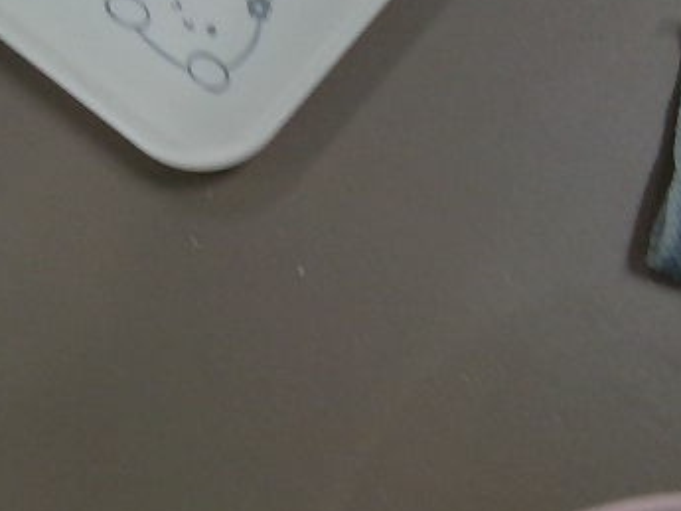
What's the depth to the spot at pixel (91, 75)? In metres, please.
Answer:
It's 0.359 m away.
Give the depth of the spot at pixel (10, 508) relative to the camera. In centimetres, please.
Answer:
Its depth is about 32.8 cm.
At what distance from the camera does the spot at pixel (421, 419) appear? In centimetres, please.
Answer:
Its depth is about 34.1 cm.
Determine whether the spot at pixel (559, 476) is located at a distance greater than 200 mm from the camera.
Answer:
Yep.
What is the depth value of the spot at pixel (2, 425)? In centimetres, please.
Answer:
33.4 cm, roughly.
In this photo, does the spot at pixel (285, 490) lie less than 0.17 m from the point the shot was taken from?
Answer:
Nope.
